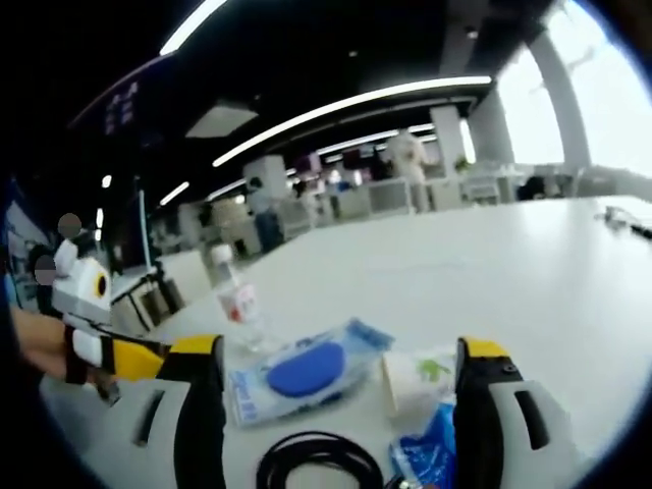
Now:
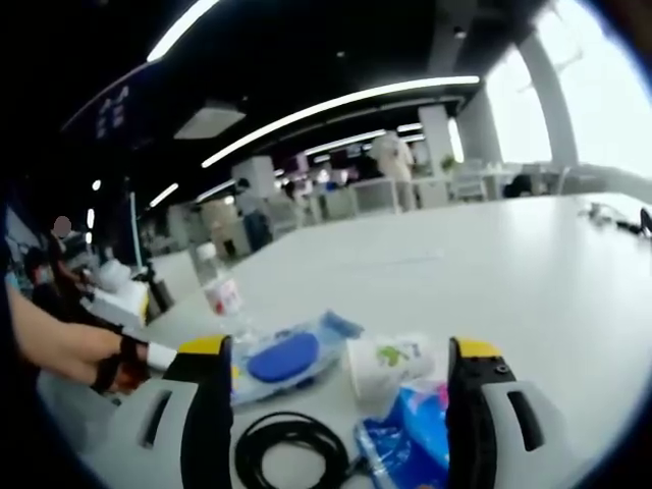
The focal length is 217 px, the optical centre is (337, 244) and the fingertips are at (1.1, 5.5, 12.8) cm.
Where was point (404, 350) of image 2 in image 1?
[446, 365]
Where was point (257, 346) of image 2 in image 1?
[277, 356]
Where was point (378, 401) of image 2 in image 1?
[415, 418]
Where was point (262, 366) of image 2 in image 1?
[283, 378]
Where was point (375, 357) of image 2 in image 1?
[416, 372]
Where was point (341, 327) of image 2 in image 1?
[369, 337]
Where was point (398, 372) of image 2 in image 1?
[439, 387]
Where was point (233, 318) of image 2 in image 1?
[250, 325]
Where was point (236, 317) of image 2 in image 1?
[254, 324]
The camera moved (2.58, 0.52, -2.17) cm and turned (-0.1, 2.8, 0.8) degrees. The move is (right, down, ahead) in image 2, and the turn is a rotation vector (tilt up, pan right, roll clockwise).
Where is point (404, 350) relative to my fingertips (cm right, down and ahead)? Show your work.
In image 1: (446, 365)
Lens distortion: too large to triangulate
Depth ~ 18.1 cm
Right of the camera ~ 6.4 cm
Down from the camera ~ 10.1 cm
From the fingertips = (right, down, depth) - fingertips = (6.4, 10.1, 18.1) - (1.1, 5.5, 12.8) = (5.3, 4.6, 5.3) cm
Would closing now pinch that exact spot? no
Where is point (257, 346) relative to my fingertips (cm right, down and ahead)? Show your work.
In image 1: (277, 356)
Lens distortion: significant, but it mostly cancels in the depth
With the camera's turn undone = (277, 356) rotated by (0.1, -2.8, -0.8) degrees = (267, 358)
Shift in y = 358 - 346 = 12 px
Pixels from centre = 358 - 244 = 114 px
Depth = (focal length * move down - pixels from centre * move ahead) / shift = (217 * 0.52 - 114 * (-2.17)) / 12 = (112.84 - (-247.38)) / 12 = 360.22 / 12 = 30.0 cm
Right of the camera ~ -12.7 cm
Down from the camera ~ 16.2 cm
From the fingertips = (right, down, depth) - fingertips = (-12.7, 16.2, 30.0) - (1.1, 5.5, 12.8) = (-13.8, 10.7, 17.2) cm
Would closing now pinch that exact spot? no
